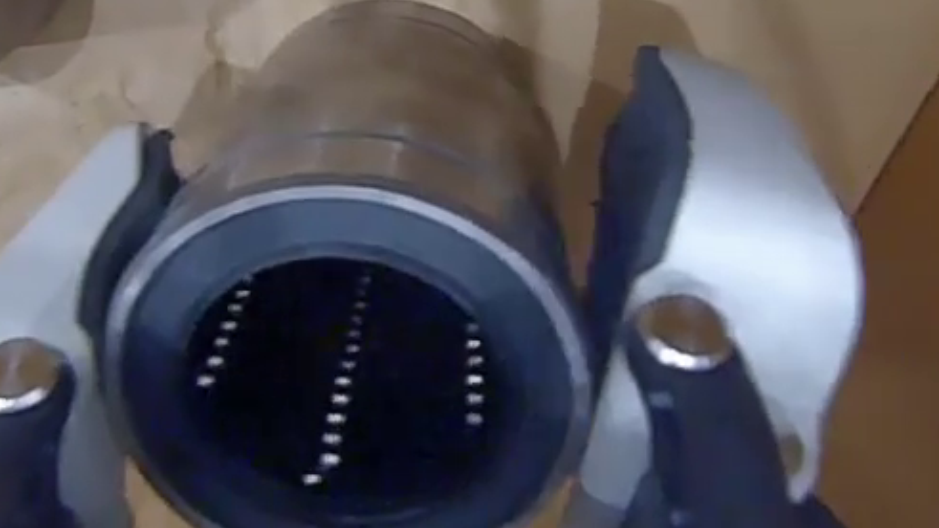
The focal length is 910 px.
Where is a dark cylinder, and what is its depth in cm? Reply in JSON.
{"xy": [343, 354], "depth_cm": 10.2}
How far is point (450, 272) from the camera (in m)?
0.089
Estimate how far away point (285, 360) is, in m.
0.103
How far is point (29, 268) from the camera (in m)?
0.099
